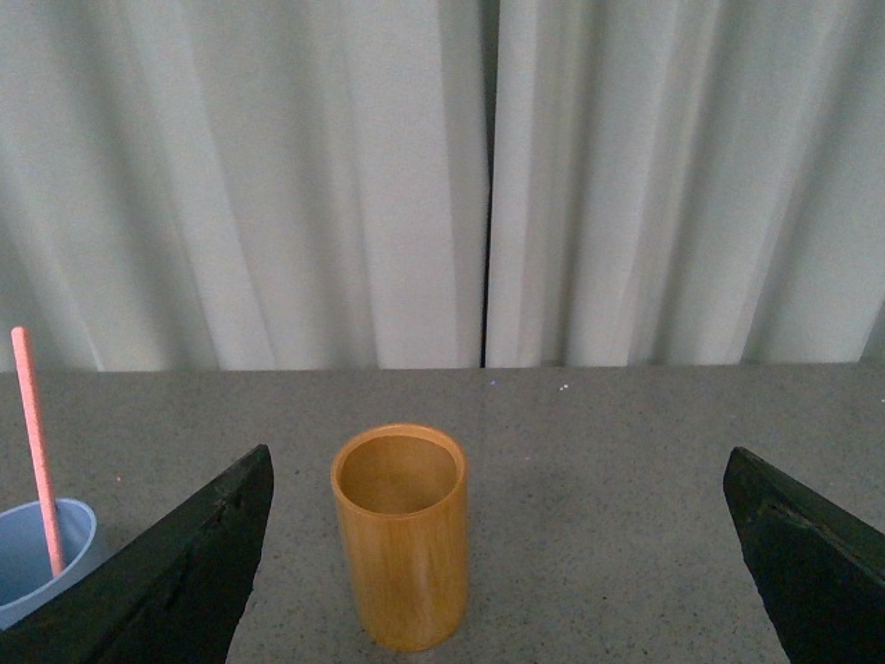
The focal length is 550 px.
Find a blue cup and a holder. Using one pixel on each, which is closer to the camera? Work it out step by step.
Blue cup: at (43, 554), depth ≈ 35.8 cm
Holder: at (401, 533), depth ≈ 30.0 cm
Depths: 30.0 < 35.8
Closer: holder
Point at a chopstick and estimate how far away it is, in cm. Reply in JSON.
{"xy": [35, 441], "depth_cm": 32.8}
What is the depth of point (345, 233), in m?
0.614
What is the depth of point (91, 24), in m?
0.493
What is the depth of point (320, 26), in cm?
50.2
